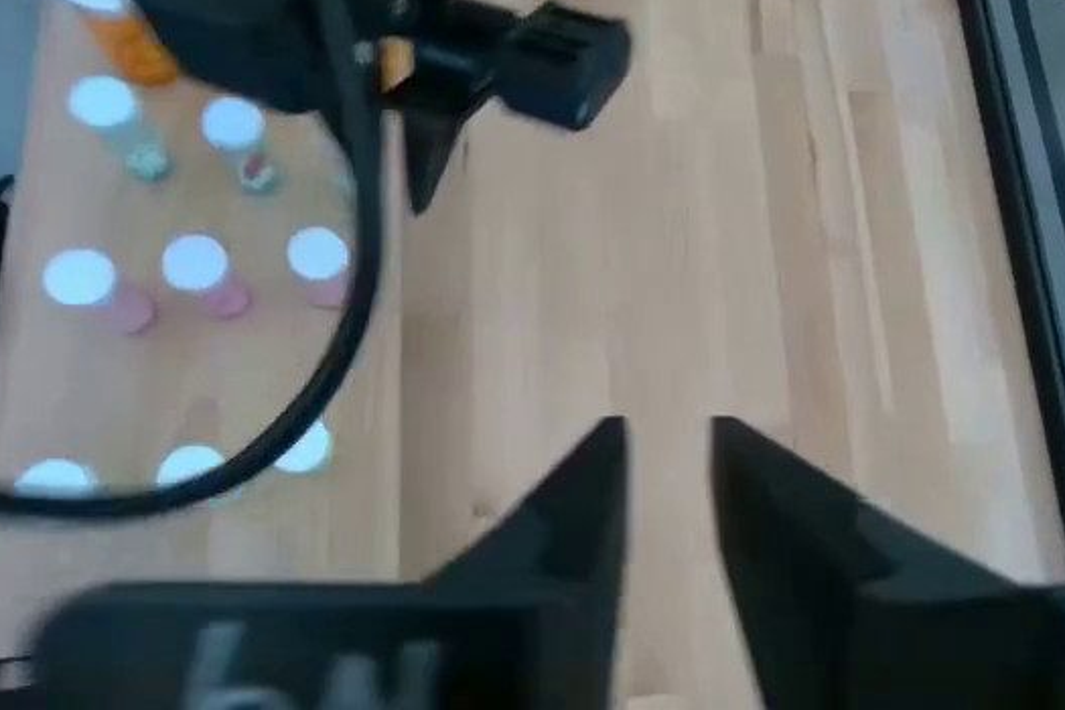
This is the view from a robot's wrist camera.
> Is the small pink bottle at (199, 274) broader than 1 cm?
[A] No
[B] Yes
B
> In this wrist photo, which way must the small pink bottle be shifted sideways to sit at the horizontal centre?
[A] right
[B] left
A
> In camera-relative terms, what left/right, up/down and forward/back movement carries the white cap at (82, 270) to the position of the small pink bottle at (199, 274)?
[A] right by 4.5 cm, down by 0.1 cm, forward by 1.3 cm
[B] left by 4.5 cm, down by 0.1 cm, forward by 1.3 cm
A
